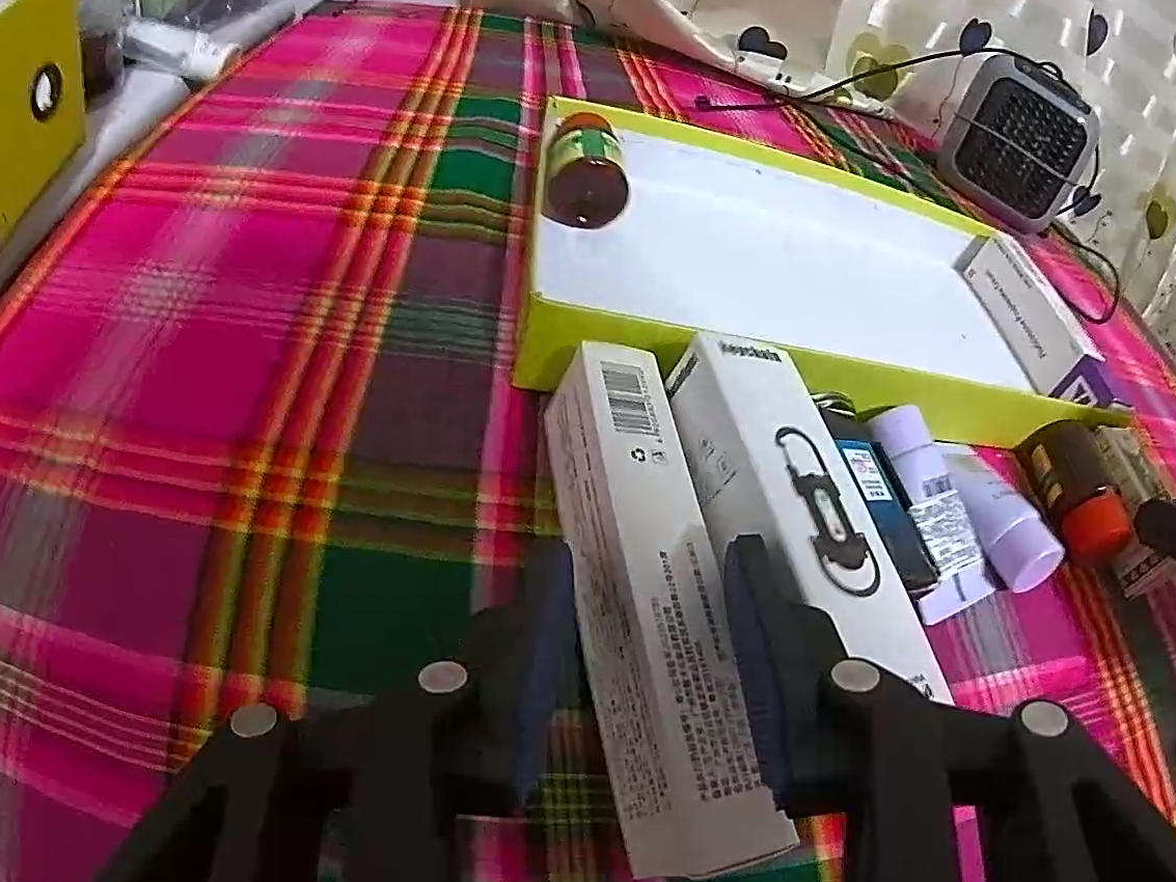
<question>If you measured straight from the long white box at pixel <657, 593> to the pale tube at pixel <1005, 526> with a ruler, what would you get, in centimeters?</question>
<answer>about 13.1 cm</answer>
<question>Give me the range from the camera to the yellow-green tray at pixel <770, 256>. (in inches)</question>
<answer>about 11.1 in</answer>
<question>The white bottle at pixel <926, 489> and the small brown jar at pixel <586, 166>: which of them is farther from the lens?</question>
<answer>the small brown jar</answer>
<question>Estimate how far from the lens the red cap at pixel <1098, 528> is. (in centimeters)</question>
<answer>about 19.2 cm</answer>
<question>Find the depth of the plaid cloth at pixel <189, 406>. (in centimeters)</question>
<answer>about 14.5 cm</answer>
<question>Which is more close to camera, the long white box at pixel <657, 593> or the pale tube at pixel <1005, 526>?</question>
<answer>the long white box</answer>
